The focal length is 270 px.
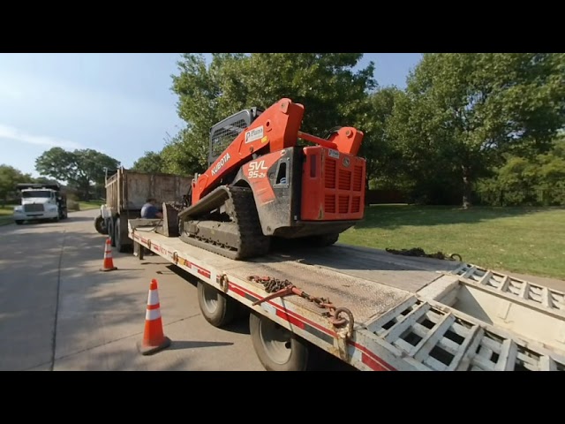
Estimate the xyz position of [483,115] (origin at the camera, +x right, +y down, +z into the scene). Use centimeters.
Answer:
(1368, -658, 1869)

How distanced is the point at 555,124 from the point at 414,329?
25.3 m

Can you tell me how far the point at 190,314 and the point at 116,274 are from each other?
3151mm

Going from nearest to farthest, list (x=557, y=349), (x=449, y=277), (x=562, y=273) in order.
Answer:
1. (x=557, y=349)
2. (x=449, y=277)
3. (x=562, y=273)

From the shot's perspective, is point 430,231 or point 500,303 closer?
point 500,303

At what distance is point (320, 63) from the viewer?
14250 mm

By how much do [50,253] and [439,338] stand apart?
10.7 metres

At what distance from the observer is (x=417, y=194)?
3203cm

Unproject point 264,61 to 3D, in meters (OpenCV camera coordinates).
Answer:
(-0.83, -6.88, 12.54)

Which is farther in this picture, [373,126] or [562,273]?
[373,126]

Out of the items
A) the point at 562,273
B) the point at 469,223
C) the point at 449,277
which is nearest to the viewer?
the point at 449,277

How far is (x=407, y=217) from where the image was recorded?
53.7ft

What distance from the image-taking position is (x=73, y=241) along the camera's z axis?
10844 mm

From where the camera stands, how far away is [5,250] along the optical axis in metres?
8.93

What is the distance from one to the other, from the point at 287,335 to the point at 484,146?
23542mm

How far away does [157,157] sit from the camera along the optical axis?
55.6 metres

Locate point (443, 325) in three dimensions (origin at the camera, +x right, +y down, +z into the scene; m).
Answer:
(1.24, 0.87, 2.11)

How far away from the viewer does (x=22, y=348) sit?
3.18m

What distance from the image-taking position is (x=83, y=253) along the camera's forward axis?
847 cm

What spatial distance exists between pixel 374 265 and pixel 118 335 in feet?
11.5

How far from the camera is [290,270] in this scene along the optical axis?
3.41 m

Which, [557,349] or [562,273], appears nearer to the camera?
[557,349]

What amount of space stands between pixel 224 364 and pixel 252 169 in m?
2.51
